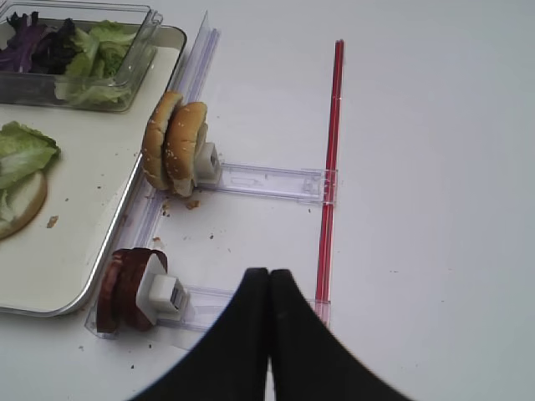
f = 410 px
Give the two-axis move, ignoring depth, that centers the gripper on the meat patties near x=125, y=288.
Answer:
Left 9.7 centimetres / down 9.8 centimetres.
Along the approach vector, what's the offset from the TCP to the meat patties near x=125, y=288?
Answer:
13.0 centimetres.
